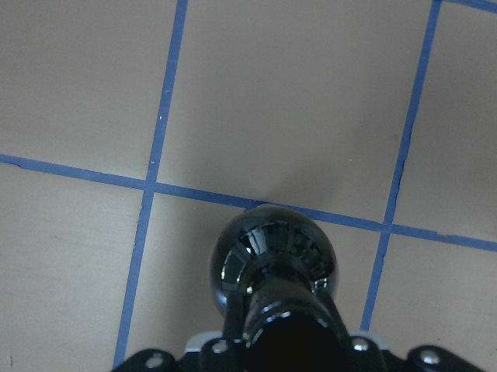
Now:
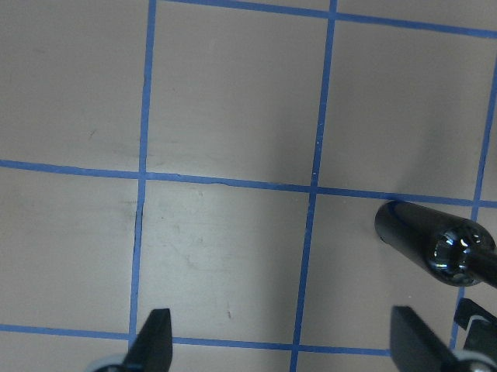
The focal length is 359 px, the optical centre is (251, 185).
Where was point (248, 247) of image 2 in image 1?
[46, 263]
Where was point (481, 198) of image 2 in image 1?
[395, 222]
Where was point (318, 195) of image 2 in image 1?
[156, 195]
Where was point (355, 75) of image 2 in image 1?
[221, 26]
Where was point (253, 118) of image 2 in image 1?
[65, 71]
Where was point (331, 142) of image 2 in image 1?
[181, 119]
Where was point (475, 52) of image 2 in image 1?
[397, 13]
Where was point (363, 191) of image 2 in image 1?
[223, 195]
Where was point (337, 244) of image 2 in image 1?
[180, 270]
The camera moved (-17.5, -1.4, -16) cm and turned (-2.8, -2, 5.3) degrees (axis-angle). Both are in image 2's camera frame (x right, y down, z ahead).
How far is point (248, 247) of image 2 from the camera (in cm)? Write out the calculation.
Match in image 1: (46, 263)
Lens distortion: small
With the camera's turn undone = (46, 263) rotated by (2.8, 2, -5.3) degrees = (71, 261)
Disparity in x = 71 − 248 = -177 px
Pixels from centre = 71 − 251 = -180 px
Depth = (focal length × move right − pixels from centre × move ahead) ÷ disparity = (359 × (-17.5) − (-180) × (-16)) ÷ (-177) = (-6282.5 − 2880) ÷ (-177) = -9162.5 ÷ (-177) = 51.8 cm
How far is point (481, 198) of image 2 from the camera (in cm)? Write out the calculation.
Match in image 1: (395, 222)
Lens distortion: small
With the camera's turn undone = (395, 222) rotated by (2.8, 2, -5.3) degrees = (411, 191)
Disparity in x = 411 − 481 = -70 px
Pixels from centre = 411 − 251 = 160 px
Depth = (focal length × move right − pixels from centre × move ahead) ÷ disparity = (359 × (-17.5) − 160 × (-16)) ÷ (-70) = (-6282.5 − (-2560)) ÷ (-70) = -3722.5 ÷ (-70) = 53.2 cm
